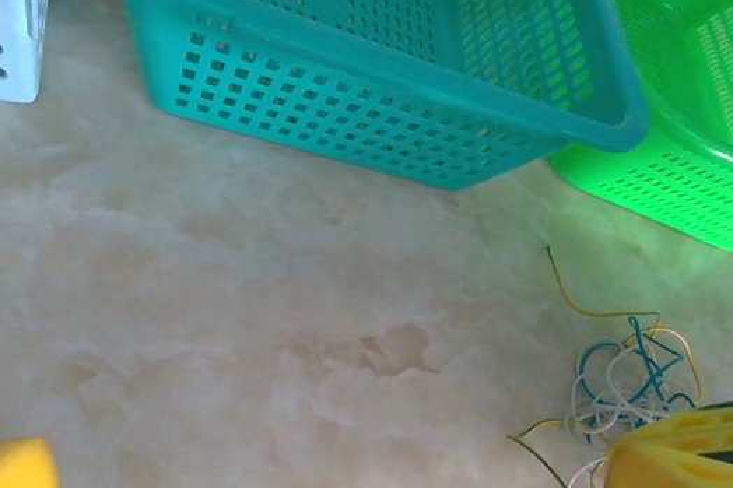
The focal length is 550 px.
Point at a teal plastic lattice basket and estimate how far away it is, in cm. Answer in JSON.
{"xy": [383, 74], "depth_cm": 20.5}
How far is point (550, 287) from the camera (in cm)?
33.9
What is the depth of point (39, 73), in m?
0.256
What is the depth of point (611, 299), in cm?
35.6
